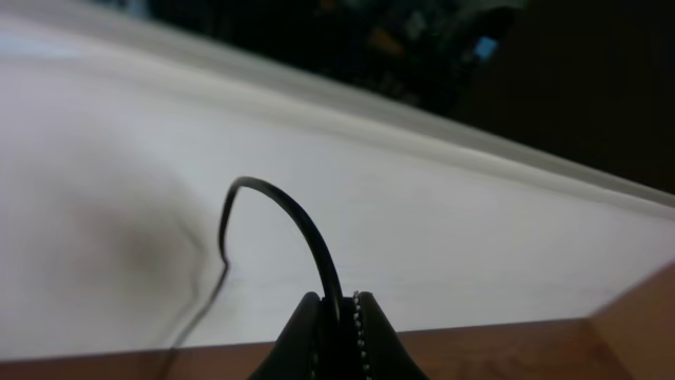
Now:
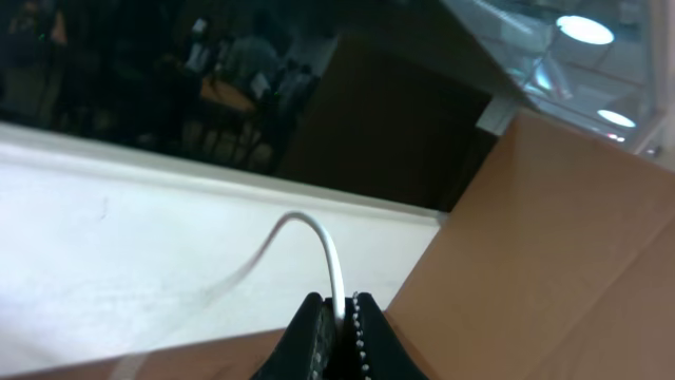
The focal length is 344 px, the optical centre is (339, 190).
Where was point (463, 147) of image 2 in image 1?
out of view
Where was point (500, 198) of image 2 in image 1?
out of view
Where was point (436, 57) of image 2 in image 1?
out of view
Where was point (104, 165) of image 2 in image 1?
[392, 128]
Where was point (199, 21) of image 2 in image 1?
out of view
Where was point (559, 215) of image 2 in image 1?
out of view
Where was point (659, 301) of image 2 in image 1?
out of view
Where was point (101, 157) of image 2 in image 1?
[388, 117]
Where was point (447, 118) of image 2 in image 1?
out of view
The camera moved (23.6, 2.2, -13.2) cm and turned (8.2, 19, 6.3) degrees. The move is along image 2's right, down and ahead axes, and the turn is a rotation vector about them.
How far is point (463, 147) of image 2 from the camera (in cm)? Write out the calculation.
Same point in image 1: out of view, so can't triangulate
Estimated depth: about 99.8 cm
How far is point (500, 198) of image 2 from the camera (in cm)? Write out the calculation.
Same point in image 1: out of view, so can't triangulate
Estimated depth: about 94.8 cm
